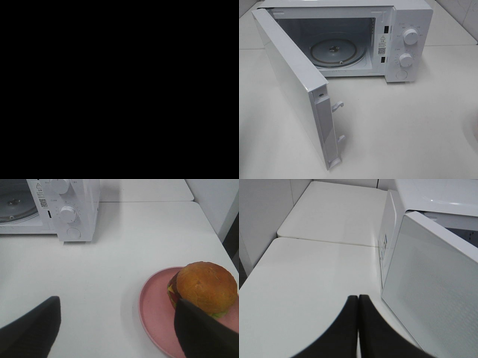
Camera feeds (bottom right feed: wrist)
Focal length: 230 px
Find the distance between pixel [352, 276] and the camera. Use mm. 570 mm.
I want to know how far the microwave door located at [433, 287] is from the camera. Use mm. 358 mm.
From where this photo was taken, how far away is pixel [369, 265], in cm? 62.1 cm.
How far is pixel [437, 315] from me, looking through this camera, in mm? 361 mm.
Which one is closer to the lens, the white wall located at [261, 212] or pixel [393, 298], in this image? Pixel [393, 298].
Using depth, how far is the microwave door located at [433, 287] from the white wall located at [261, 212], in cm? 49.1 cm.
